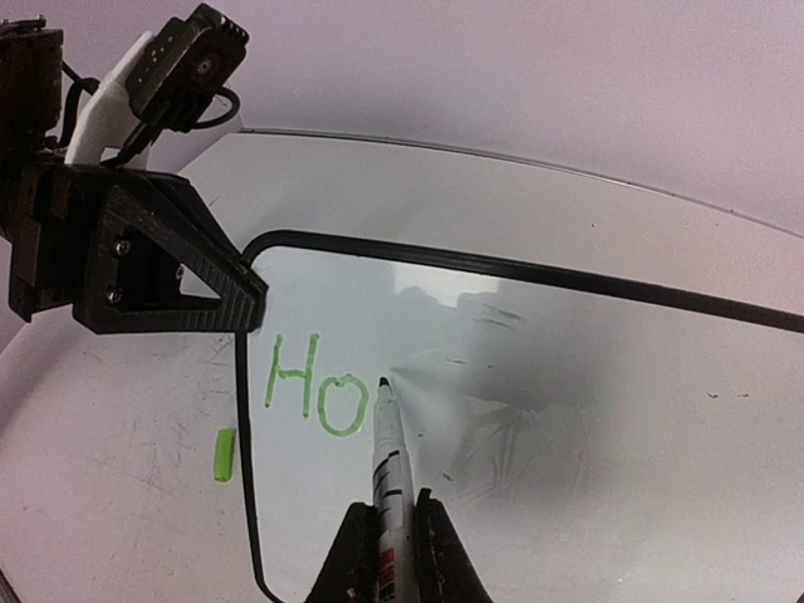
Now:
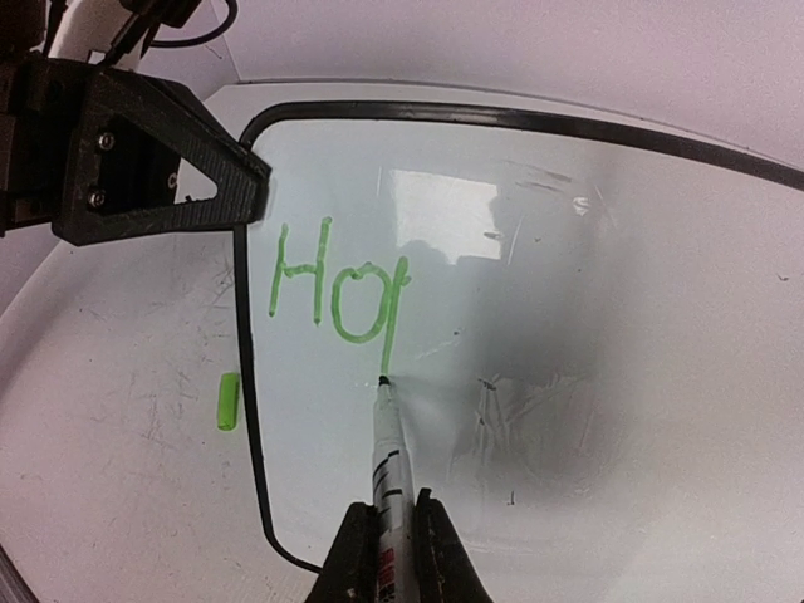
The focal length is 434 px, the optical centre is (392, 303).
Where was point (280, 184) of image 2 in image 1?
[276, 299]
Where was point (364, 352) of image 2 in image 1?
[346, 444]
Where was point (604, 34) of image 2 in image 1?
[595, 101]
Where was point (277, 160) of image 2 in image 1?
[273, 278]
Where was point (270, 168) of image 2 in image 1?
[267, 286]
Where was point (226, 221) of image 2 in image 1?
[229, 328]
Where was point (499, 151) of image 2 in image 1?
[461, 290]
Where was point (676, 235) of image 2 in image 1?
[614, 360]
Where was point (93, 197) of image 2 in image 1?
[111, 295]
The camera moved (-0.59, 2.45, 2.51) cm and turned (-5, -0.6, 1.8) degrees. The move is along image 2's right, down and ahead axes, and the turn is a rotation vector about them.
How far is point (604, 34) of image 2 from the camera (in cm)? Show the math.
Match in image 1: (595, 101)
Lens distortion: too large to triangulate
Depth: about 40.6 cm
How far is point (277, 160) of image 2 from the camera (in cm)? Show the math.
Match in image 1: (273, 278)
Lens distortion: too large to triangulate
Depth: about 12.7 cm
